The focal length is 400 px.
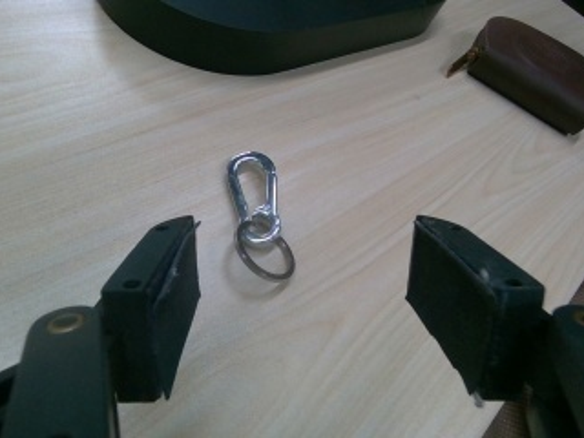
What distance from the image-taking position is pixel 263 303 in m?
0.158

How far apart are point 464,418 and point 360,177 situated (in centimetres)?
12.0

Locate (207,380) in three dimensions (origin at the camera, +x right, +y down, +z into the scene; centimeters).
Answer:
(-3.0, 5.6, 13.5)

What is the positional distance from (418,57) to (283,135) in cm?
16.4

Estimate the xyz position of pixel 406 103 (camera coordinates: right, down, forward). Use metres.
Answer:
(0.076, -0.078, 0.270)

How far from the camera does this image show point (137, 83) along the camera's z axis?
0.196 meters

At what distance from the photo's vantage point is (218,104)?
0.208 m

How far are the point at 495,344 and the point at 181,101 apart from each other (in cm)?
17.9

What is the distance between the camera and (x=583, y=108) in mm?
306

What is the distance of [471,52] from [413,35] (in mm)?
46

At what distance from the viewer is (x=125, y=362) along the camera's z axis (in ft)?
0.226

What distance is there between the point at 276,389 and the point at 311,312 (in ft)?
0.112

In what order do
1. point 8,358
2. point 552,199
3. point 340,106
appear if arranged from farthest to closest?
1. point 552,199
2. point 340,106
3. point 8,358

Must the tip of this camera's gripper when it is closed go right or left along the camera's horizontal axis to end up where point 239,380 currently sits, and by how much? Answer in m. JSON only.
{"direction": "left", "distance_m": 0.021}

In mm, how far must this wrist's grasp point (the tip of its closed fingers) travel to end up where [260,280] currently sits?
55

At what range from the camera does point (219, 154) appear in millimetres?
190

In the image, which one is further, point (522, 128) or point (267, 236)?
point (522, 128)

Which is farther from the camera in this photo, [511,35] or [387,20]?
[511,35]

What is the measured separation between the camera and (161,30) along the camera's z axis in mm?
201

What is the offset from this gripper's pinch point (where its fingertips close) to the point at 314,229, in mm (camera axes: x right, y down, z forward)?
(8, -2, 74)

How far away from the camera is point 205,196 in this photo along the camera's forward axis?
175 millimetres

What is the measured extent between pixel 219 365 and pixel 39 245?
0.079m

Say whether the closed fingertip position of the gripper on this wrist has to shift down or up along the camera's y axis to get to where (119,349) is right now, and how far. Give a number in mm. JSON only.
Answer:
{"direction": "down", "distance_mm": 17}

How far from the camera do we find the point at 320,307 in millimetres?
166

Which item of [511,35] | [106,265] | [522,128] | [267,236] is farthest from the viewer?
[511,35]

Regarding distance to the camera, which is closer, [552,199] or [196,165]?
[196,165]

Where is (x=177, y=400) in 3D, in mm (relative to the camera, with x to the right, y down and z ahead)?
(-38, 60, 128)
